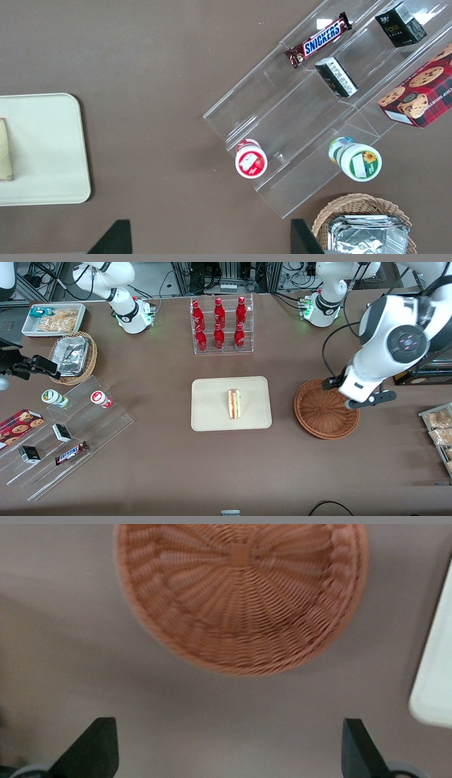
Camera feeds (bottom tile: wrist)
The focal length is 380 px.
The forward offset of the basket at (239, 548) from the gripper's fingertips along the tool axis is 32.4 centimeters.
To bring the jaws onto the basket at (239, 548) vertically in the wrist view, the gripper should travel 6.6 centimeters up.
